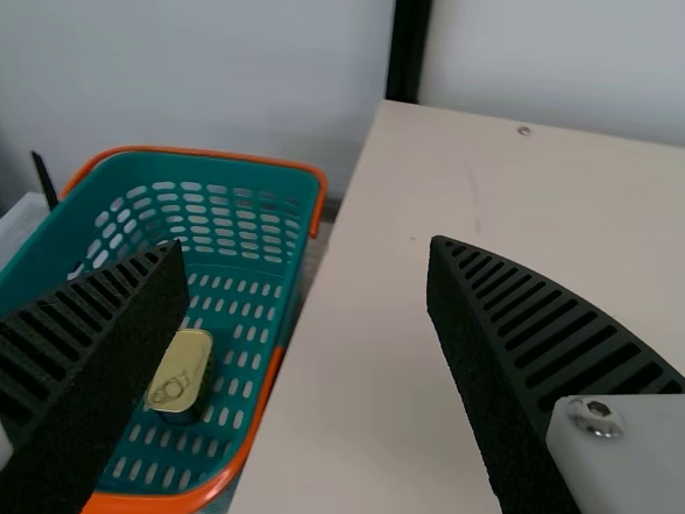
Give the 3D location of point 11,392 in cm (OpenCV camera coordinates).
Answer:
(-5.6, 2.3, 7.5)

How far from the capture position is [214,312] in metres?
0.618

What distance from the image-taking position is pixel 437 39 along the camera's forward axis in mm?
525

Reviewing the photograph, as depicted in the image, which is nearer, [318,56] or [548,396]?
[548,396]

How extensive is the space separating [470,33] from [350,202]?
0.850ft

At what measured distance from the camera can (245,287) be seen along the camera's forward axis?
0.644m

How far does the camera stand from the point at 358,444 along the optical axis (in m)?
0.294

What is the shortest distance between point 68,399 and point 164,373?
18.32 inches

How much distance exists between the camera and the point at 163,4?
22.40 inches

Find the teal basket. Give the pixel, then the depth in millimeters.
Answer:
[150,509], 296 millimeters

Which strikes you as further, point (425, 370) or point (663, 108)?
point (663, 108)

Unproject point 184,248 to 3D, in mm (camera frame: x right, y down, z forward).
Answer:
(-224, -12, 639)

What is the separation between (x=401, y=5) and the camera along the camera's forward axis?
0.466 metres

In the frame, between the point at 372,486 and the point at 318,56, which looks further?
the point at 318,56

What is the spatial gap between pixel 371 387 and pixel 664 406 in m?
0.260

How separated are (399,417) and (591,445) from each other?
0.833ft

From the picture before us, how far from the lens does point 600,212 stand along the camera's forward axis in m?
0.431

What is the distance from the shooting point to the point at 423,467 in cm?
28.7
